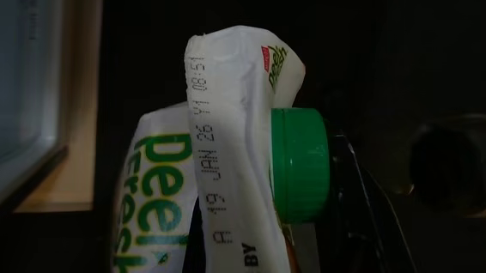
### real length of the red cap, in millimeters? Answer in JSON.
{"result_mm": null}

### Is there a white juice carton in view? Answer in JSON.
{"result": true}

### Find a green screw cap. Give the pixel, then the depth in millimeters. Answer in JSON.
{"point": [300, 163], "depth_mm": 73}

